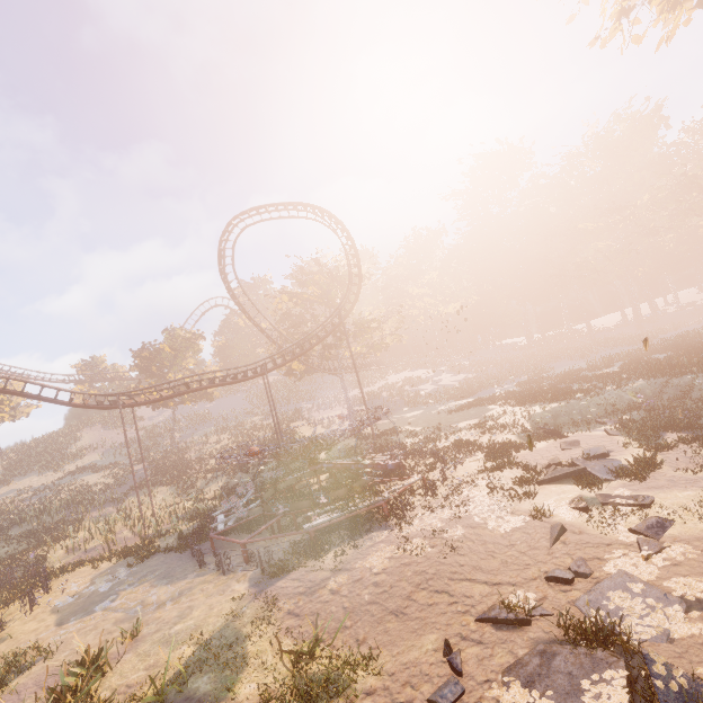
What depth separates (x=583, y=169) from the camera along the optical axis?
6138cm

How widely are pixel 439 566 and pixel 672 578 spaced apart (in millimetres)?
5304

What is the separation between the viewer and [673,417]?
18552 millimetres

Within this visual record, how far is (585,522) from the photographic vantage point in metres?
11.4

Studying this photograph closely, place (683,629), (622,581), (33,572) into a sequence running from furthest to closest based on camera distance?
(33,572)
(622,581)
(683,629)

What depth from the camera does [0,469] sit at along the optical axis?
5054cm

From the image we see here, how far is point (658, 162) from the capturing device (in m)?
71.2

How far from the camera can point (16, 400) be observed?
5460cm

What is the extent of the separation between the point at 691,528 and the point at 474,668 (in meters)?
7.18

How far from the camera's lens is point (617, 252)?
2202 inches

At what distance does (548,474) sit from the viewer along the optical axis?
50.3 ft

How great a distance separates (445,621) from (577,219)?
67090 millimetres

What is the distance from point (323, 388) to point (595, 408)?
172 feet

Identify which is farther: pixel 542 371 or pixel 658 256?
pixel 658 256

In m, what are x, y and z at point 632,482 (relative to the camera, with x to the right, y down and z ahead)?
(10.11, 4.72, 13.09)

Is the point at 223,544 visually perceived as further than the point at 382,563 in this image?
Yes

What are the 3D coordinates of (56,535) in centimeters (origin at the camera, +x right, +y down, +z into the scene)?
(-2225, 1389, 2719)

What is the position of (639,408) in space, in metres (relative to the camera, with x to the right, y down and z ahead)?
(17.05, 3.37, 21.53)

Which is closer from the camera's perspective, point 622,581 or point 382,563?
point 622,581

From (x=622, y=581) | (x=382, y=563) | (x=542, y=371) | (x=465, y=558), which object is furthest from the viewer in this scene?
(x=542, y=371)

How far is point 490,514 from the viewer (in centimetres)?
1326

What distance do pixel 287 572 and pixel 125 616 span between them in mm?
6189

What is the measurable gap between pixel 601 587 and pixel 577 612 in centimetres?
87
